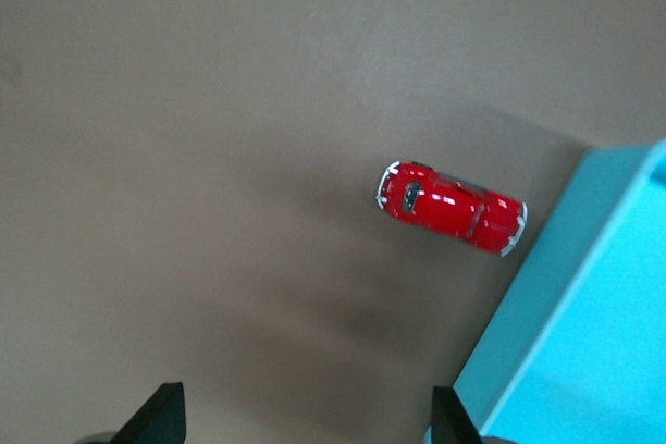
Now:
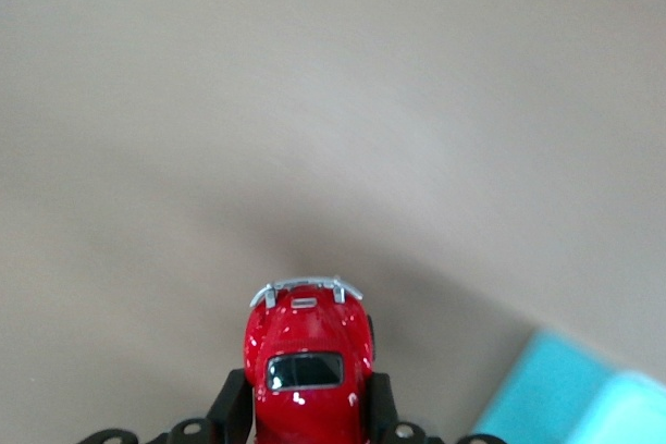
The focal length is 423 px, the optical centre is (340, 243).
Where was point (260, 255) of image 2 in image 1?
[307, 106]
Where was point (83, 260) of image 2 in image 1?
[155, 137]
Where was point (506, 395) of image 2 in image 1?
[553, 211]
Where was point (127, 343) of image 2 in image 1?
[203, 206]
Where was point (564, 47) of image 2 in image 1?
out of view
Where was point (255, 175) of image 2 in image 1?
[292, 30]
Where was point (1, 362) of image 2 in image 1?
[106, 237]
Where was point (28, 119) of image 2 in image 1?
[89, 13]
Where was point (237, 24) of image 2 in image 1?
out of view
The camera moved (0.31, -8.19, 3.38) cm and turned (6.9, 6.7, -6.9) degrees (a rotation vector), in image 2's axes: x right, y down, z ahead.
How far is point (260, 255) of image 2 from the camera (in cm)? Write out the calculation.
In image 1: (307, 106)
Lens distortion: small
With the camera's turn undone = (307, 106) rotated by (-6.9, -6.7, 6.9) degrees = (272, 153)
Shift in y = 153 - 255 = -102 px
Pixels from centre = 153 - 243 = -90 px
Depth = (focal length * move down - pixels from centre * move ahead) / shift = (423 * (-8.19) - (-90) * 3.38) / (-102) = (-3464.37 - (-304.2)) / (-102) = -3160.17 / (-102) = 31.0 cm
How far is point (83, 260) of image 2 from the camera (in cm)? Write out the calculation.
In image 1: (155, 137)
Lens distortion: small
With the camera's turn undone = (155, 137) rotated by (-6.9, -6.7, 6.9) degrees = (110, 160)
Shift in y = 160 - 260 = -100 px
Pixels from centre = 160 - 243 = -83 px
Depth = (focal length * move down - pixels from centre * move ahead) / shift = (423 * (-8.19) - (-83) * 3.38) / (-100) = (-3464.37 - (-280.54)) / (-100) = -3183.83 / (-100) = 31.8 cm
